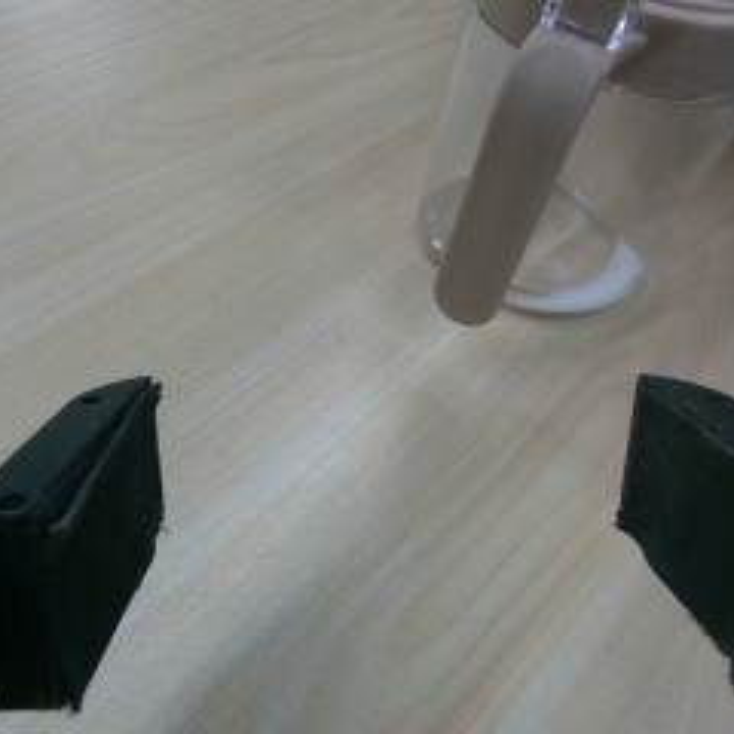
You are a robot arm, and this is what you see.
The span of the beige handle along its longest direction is 6.8 centimeters.
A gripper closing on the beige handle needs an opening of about 1.7 centimeters.
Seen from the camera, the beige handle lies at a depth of 12.7 centimeters.
